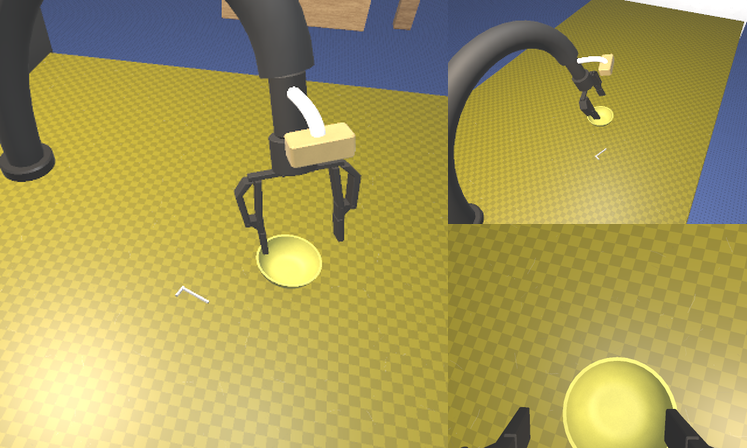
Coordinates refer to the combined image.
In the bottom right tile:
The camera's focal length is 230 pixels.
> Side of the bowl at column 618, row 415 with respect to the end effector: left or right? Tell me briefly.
Going by the photo, right.
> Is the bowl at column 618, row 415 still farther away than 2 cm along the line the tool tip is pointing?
yes
